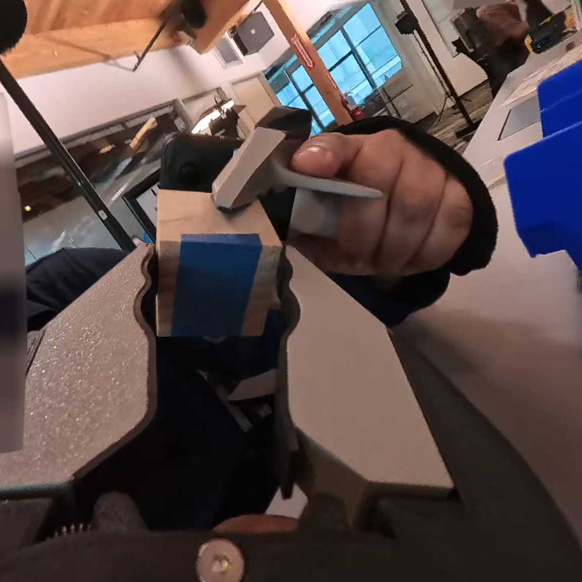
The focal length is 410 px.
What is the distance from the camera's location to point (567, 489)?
194 millimetres

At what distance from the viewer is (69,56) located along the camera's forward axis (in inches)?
144.91

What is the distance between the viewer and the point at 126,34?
425.6 cm

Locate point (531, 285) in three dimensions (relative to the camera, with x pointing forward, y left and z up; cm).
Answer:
(33.9, -17.2, 0.4)

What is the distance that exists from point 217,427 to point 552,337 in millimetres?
309

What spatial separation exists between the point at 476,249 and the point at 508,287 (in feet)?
0.488

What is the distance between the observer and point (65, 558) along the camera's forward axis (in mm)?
46

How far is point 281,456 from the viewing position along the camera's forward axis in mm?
80

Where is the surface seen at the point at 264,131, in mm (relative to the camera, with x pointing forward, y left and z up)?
(168, 13, 66)

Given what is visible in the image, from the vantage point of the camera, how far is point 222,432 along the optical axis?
439 mm

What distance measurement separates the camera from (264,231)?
0.431 feet

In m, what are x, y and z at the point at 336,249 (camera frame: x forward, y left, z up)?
(0.220, -0.021, 0.022)

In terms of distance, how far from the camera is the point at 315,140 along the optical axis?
0.179 meters

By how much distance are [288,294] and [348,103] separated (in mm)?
5527

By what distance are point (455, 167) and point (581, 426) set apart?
0.134 metres

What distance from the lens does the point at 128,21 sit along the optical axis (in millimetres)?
4318
